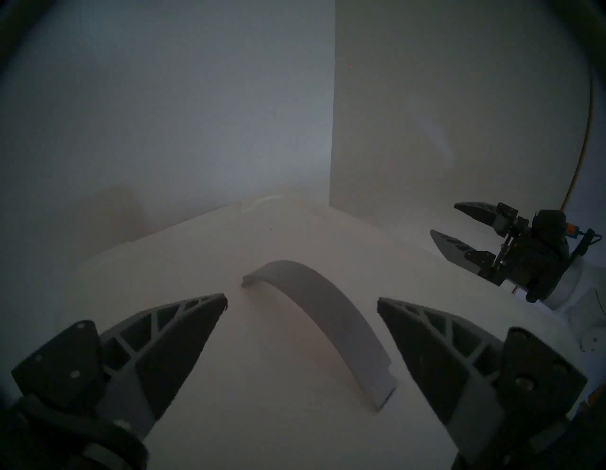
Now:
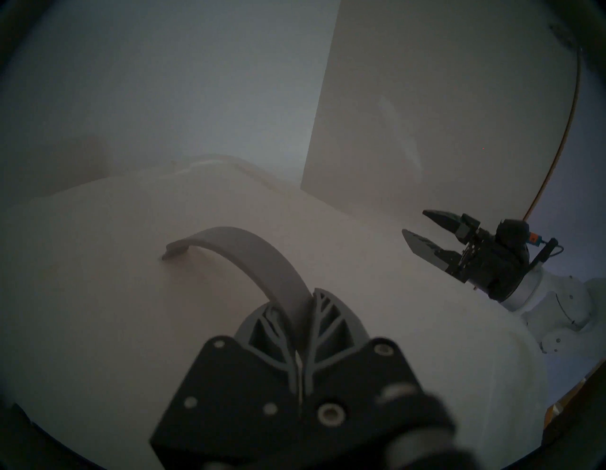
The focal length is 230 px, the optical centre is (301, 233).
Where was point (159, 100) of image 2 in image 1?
[175, 140]
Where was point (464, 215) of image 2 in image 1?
[500, 205]
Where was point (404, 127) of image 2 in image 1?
[426, 112]
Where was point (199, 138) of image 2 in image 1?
[220, 166]
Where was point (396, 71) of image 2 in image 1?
[407, 55]
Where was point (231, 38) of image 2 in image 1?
[230, 64]
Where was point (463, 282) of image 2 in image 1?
[498, 284]
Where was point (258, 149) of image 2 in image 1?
[279, 162]
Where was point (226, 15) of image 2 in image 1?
[219, 42]
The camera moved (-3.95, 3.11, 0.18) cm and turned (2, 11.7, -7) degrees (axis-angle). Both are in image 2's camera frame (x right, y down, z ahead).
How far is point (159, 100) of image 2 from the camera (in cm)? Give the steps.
In image 1: (175, 140)
Lens distortion: too large to triangulate
Estimated depth ≈ 30.1 cm
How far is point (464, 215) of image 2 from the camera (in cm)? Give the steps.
In image 1: (500, 205)
Lens distortion: too large to triangulate
Estimated depth ≈ 36.0 cm
